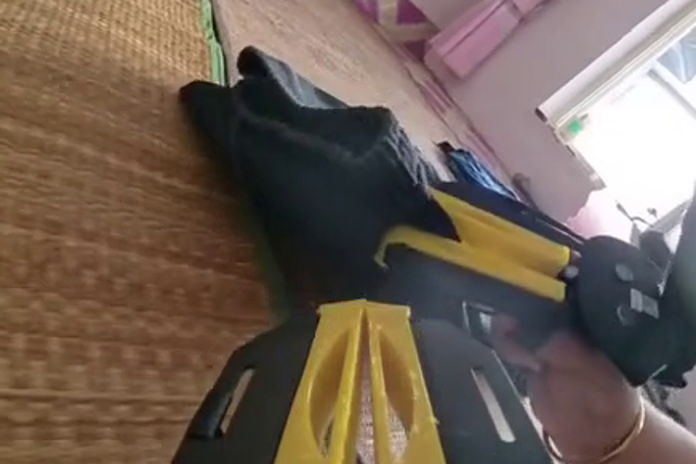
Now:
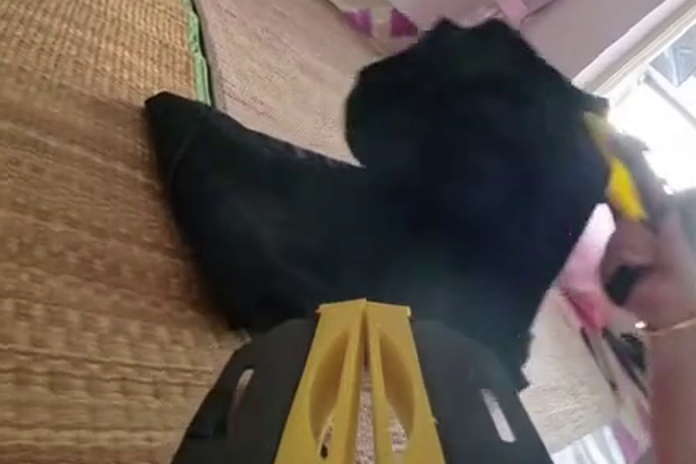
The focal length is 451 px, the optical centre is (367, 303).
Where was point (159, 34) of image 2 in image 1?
[171, 19]
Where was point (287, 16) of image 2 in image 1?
[296, 2]
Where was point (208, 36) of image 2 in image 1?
[221, 21]
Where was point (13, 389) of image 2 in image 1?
[33, 444]
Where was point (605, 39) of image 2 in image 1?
[614, 31]
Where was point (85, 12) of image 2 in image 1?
out of view
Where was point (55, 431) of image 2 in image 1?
out of view
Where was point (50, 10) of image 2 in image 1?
out of view
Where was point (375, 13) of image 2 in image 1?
out of view
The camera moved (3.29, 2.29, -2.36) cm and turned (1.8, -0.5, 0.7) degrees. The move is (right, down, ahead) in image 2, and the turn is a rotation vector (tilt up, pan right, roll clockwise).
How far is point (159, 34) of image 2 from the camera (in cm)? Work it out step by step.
Match in image 1: (171, 19)
Lens distortion: too large to triangulate
Depth: about 48.9 cm
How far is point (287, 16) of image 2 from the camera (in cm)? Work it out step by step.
Match in image 1: (296, 2)
Lens distortion: too large to triangulate
Depth: about 114.5 cm
